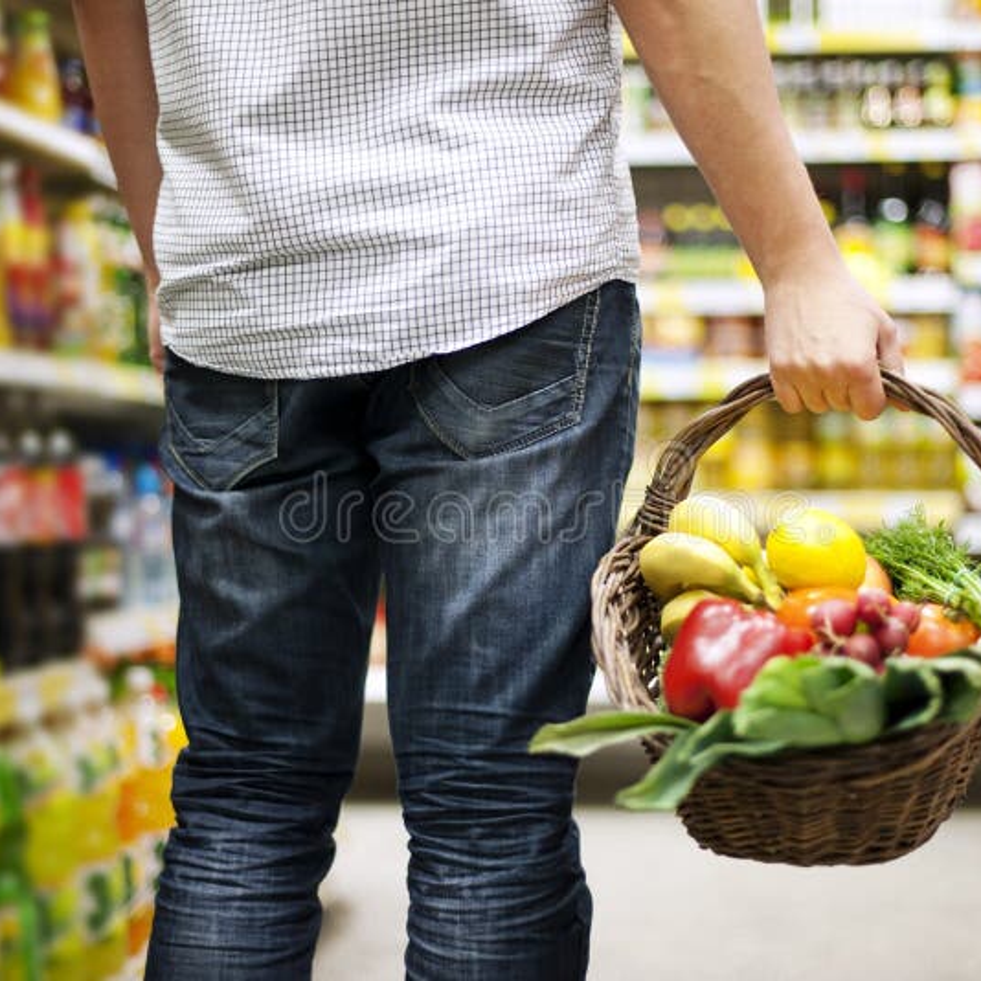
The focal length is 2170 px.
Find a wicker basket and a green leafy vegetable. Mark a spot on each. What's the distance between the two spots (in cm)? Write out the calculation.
Wicker basket: pixel (816, 779), depth ~ 179.9 cm
Green leafy vegetable: pixel (792, 717), depth ~ 176.9 cm
Offset across the image ~ 6.0 cm
Depth offset = 179.9 - 176.9 = 3.0 cm
Straight-line distance = sqrt(offset across the image**2 + depth offset**2) = sqrt(6.0**2 + 3.0**2) = 6.7 cm
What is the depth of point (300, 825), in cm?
192.1
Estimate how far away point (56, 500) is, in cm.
290.3
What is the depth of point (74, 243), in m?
3.060
